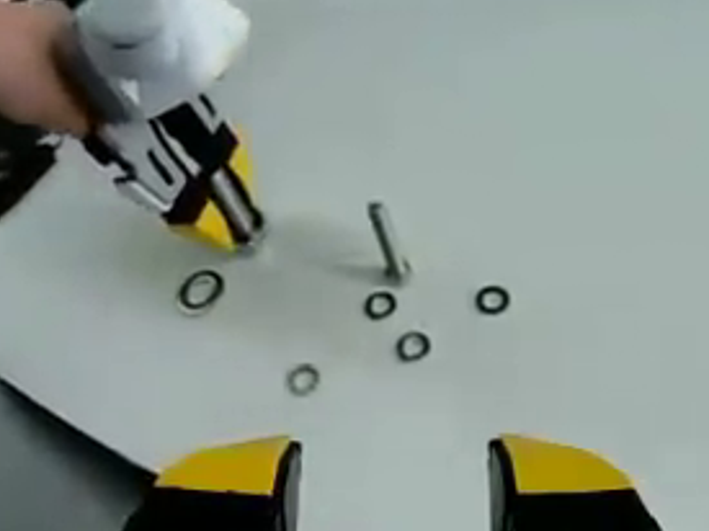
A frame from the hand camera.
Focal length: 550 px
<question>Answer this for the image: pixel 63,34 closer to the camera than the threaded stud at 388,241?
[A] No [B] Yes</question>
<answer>B</answer>
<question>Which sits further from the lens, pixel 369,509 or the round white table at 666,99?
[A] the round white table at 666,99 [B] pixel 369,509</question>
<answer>A</answer>
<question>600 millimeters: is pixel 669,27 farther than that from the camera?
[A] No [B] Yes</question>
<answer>A</answer>
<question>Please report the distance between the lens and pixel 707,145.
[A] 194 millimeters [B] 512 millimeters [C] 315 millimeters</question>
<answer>C</answer>
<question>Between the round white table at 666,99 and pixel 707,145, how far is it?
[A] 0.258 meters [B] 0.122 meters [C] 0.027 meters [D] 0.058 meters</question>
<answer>D</answer>
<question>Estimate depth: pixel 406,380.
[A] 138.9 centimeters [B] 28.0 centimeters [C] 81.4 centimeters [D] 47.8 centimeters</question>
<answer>B</answer>
